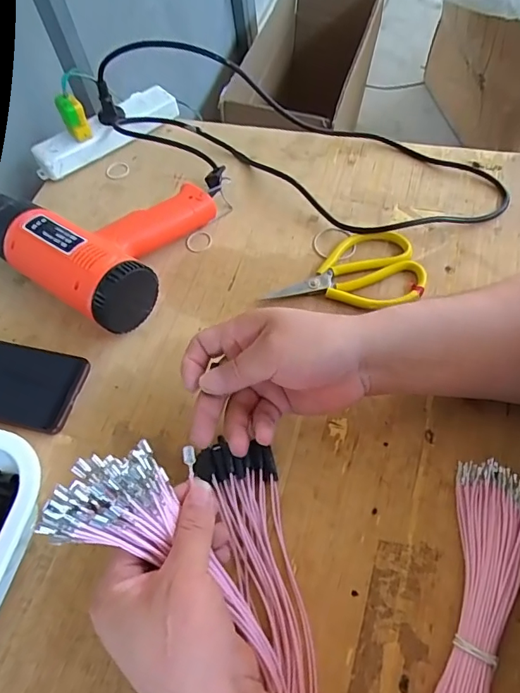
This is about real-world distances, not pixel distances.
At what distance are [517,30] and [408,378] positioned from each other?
116.8cm

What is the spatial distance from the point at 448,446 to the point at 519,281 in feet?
0.476

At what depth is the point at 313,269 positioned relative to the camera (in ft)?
1.646

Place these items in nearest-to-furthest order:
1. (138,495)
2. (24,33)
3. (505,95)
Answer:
(138,495), (24,33), (505,95)

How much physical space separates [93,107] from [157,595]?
58.5cm

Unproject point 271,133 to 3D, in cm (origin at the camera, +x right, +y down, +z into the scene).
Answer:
(1.5, -27.2, 61.2)

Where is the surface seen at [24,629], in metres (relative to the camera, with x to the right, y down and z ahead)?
(-0.174, 0.209, 0.355)

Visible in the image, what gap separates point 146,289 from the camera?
17.93 inches

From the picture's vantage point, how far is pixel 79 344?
47.3 cm

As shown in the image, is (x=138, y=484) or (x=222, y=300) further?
(x=222, y=300)

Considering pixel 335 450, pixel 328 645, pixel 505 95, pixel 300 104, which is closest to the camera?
pixel 328 645

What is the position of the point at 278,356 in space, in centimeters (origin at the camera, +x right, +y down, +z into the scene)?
(1.3, 0.7, 33.4)

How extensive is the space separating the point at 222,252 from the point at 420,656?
15.69 inches

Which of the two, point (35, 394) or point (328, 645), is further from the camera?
point (35, 394)

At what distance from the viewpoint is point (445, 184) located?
1.801 feet

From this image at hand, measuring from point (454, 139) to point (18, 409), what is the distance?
1681 millimetres

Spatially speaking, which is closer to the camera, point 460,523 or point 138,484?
point 138,484

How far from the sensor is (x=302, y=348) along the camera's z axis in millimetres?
336

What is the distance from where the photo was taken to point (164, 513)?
0.293 meters

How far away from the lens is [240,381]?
1.146 ft

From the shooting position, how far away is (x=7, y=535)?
333 mm

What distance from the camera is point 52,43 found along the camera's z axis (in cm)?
56.3

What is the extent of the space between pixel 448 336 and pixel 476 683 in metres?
0.224
